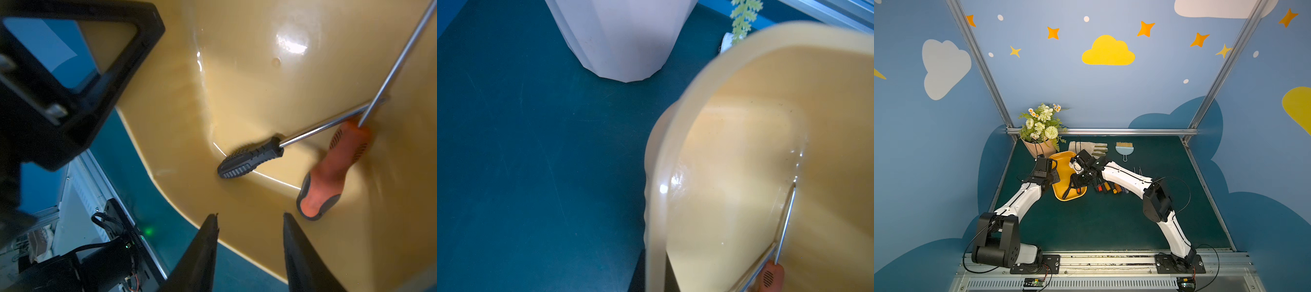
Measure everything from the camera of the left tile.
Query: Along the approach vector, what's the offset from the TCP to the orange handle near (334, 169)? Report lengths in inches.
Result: Roughly 1.3 inches.
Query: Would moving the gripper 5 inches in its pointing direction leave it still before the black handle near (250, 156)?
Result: No
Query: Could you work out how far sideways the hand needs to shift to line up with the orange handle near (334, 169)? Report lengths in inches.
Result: 2.3 inches to the right to line up with the orange handle near (334, 169).
